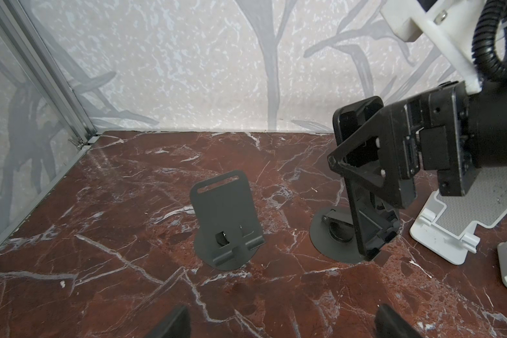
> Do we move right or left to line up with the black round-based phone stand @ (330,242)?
right
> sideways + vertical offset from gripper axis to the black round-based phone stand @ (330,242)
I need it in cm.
right: 6.1 cm, down: 9.2 cm
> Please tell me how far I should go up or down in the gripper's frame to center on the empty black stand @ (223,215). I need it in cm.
down: 3.1 cm
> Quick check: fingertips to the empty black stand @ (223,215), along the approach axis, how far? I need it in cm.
12.5 cm
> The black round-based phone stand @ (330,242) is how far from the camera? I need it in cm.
28.2 cm
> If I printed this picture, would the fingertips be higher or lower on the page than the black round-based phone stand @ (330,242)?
lower
